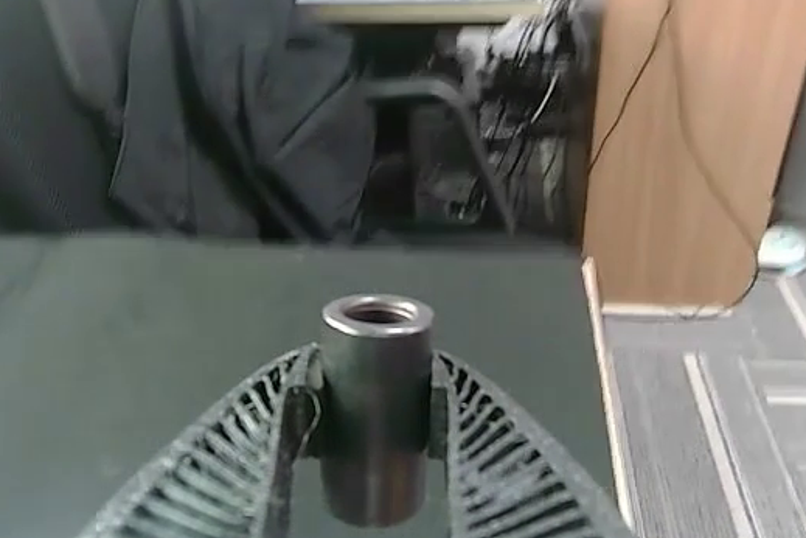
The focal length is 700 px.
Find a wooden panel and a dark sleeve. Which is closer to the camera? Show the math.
Wooden panel: pixel (705, 94), depth ≈ 97.9 cm
Dark sleeve: pixel (376, 434), depth ≈ 11.9 cm
Compare the depths: 11.9 < 97.9
Answer: dark sleeve
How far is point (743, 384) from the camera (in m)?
1.027
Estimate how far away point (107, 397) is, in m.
0.308
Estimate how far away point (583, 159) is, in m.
1.118
